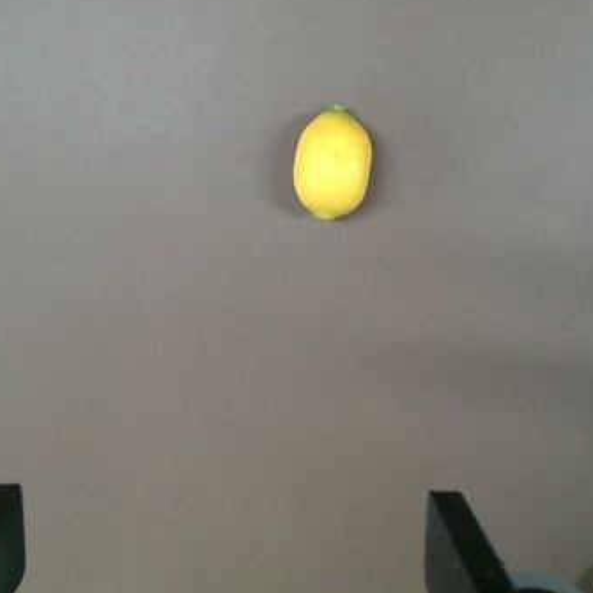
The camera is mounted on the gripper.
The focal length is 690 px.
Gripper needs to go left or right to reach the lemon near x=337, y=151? The lemon near x=337, y=151? right.
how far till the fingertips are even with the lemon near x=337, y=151 38.7 centimetres ahead.
